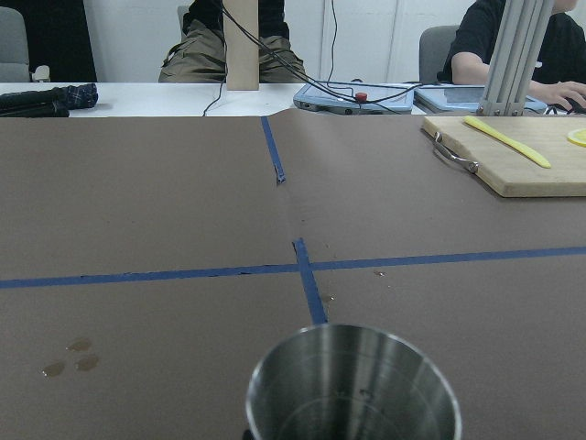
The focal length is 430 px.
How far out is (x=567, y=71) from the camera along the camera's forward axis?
5.050 feet

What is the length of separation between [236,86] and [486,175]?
90.5 centimetres

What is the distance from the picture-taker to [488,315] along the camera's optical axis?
0.297 metres

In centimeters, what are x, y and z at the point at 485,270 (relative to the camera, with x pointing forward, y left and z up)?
(34.2, -15.4, -3.9)

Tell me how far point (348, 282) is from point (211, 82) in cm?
120.7

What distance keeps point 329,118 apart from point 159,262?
1.385 ft

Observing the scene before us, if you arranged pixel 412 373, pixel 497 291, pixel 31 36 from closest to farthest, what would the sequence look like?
pixel 412 373 < pixel 497 291 < pixel 31 36

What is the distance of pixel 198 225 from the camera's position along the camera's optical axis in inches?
15.31

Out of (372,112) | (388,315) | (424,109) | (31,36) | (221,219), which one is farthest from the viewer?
(31,36)

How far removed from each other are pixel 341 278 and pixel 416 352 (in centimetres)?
21.5

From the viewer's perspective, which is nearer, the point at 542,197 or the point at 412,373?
the point at 412,373

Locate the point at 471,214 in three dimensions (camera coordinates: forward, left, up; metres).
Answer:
(0.424, -0.177, 0.008)

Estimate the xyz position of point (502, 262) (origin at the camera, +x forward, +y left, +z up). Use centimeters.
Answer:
(35.2, -17.3, -3.3)

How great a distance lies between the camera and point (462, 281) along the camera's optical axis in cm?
32.9

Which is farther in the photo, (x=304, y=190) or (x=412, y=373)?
(x=304, y=190)

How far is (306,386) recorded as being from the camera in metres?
0.129

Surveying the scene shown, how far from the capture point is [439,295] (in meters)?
0.314

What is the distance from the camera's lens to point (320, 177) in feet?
1.594

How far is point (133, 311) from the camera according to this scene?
0.289 meters

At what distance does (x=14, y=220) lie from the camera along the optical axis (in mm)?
385

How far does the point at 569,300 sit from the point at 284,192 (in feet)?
0.885

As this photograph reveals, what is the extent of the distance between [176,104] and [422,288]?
924mm
